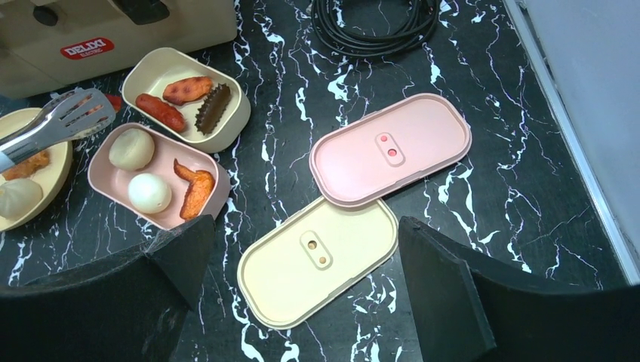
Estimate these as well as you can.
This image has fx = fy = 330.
Q: In an image editor, if I drag the gripper horizontally until it overlaps the white egg seen at x=149, y=190, which direction, left or right, do I drag?
A: Left.
Q: Would the horizontal pixel coordinate of the centre be larger than that of the white egg seen at x=149, y=190?
A: Yes.
